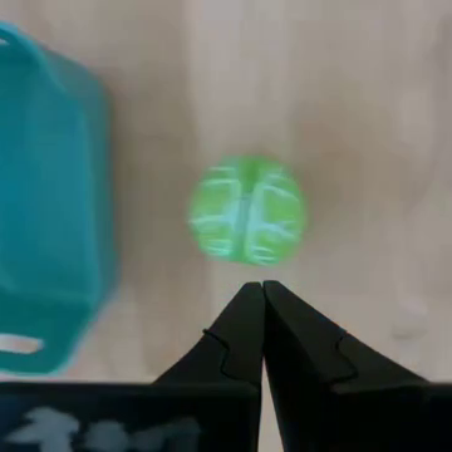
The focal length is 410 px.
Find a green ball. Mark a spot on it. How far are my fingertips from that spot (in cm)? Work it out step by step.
Where the fingertips would meet: pixel (259, 297), depth ≈ 10.9 cm
Green ball: pixel (247, 221), depth ≈ 16.7 cm
Forward = object depth - fingertip depth = 16.7 - 10.9 = 5.8 cm
Right of the fingertips ≈ 0.1 cm
Down from the fingertips ≈ -2.1 cm
Total distance = √(forward² + right² + down²) = √(5.8² + 0.1² + (-2.1)²) = 6.2 cm
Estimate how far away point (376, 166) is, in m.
0.189
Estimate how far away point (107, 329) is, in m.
0.247
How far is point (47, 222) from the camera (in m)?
0.233
